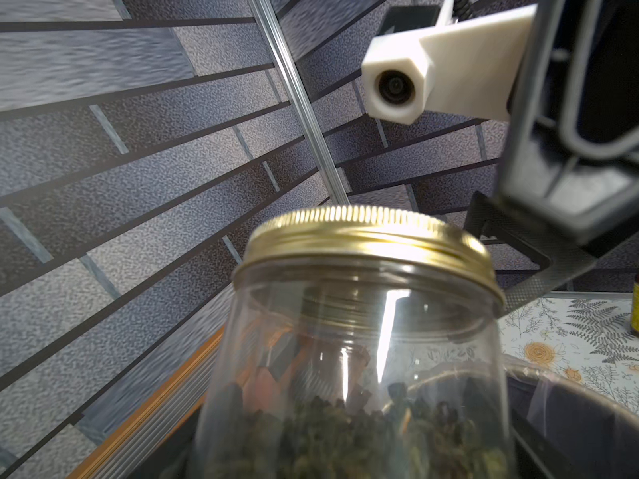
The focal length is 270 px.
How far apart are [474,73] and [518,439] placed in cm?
12.4

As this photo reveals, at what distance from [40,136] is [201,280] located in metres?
0.279

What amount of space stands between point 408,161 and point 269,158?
33.0 cm

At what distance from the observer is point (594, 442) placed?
16.6 centimetres

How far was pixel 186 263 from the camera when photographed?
0.510m

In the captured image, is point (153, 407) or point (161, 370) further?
point (161, 370)

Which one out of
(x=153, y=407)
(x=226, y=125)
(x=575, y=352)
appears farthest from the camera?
(x=226, y=125)

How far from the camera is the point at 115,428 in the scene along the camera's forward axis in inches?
16.50

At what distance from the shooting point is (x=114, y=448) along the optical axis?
0.303 m

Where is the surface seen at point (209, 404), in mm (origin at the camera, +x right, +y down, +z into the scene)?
(-25, 36, 67)

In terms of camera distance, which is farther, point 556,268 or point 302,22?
point 302,22

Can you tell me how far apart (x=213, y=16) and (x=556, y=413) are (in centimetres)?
78.0

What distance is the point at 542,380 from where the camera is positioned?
182 millimetres

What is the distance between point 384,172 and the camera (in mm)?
676

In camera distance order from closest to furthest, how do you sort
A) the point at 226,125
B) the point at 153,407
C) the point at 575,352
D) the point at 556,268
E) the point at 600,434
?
the point at 556,268
the point at 600,434
the point at 153,407
the point at 575,352
the point at 226,125

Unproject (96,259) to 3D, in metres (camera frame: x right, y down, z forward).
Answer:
(-0.316, 0.026, 0.425)

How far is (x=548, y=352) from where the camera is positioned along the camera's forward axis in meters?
0.441

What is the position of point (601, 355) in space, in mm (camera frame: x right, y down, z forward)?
(468, 181, 396)

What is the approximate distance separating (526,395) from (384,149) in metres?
0.552

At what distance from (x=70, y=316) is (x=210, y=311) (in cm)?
18.6

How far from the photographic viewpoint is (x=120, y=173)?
45.3 centimetres

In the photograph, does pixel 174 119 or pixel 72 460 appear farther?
pixel 174 119

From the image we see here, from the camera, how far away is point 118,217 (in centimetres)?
44.7
